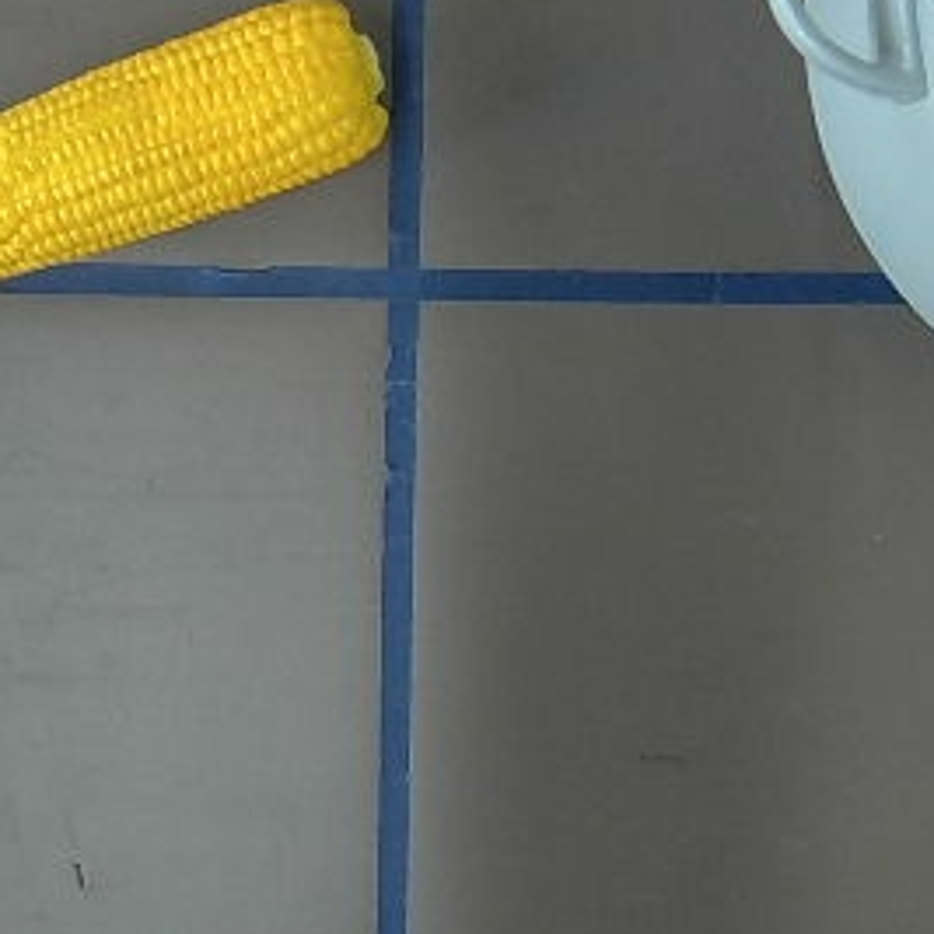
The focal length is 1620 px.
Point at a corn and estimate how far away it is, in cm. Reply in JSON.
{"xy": [260, 103], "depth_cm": 45.2}
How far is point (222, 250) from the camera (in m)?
0.504
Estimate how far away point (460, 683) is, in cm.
52.3
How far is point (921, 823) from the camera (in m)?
0.529
